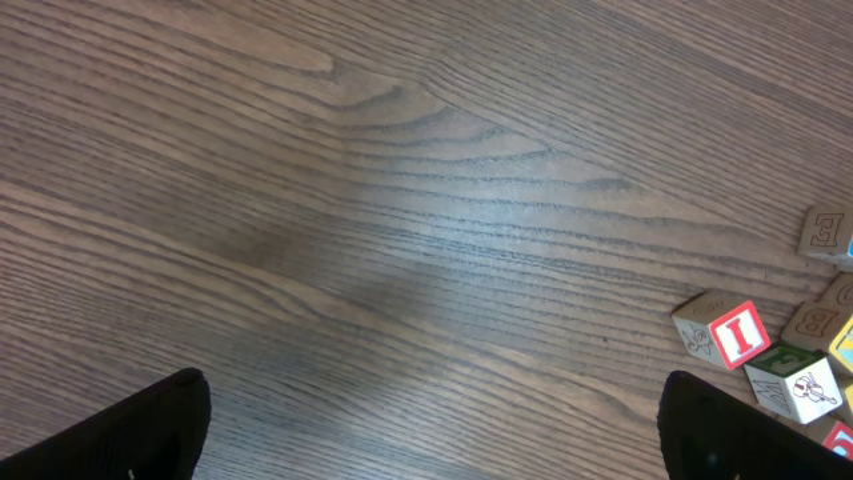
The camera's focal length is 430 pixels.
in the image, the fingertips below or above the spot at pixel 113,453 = Above.
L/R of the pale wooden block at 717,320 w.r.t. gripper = Right.
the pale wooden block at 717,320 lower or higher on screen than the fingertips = Higher.
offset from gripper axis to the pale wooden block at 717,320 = 6.3 inches right / 2.8 inches down.
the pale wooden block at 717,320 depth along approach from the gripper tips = 4.8 inches.
